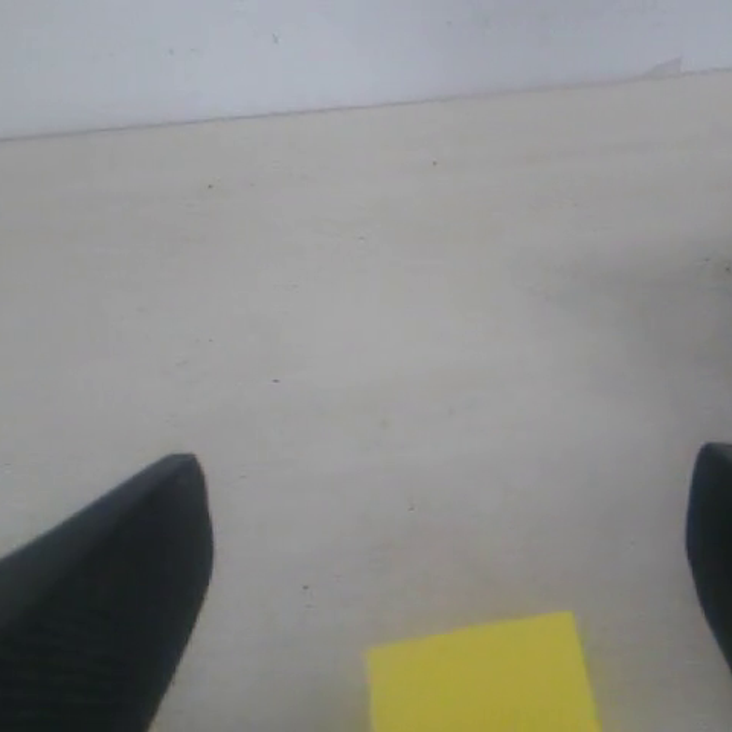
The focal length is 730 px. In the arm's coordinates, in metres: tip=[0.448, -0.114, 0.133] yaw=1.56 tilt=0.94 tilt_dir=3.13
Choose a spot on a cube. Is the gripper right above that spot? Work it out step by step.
Cube: at (484, 680)
Where the gripper would land: (423, 638)
Gap right in the image ~ 0.017 m
Gap up in the image ~ -0.011 m
Image right, in the arm's axes = (cos(yaw), sin(yaw)) = (cos(1.56), sin(1.56)) = (0.011, 1.000)
Image up, in the arm's axes = (-sin(yaw), cos(yaw)) = (-1.000, 0.011)
Move = gap right * image right + gap up * image up = 0.017 * (0.011, 1.000) + (-0.011) * (-1.000, 0.011) = (0.011, 0.017) m
Target = tip + move = (0.448, -0.114) + (0.011, 0.017) = (0.459, -0.097) m
Length of the move = sqrt(0.011**2 + 0.017**2) = 0.02025 m
Lined up (within 0.02 m)? 0.02025 >= 0.02, so no
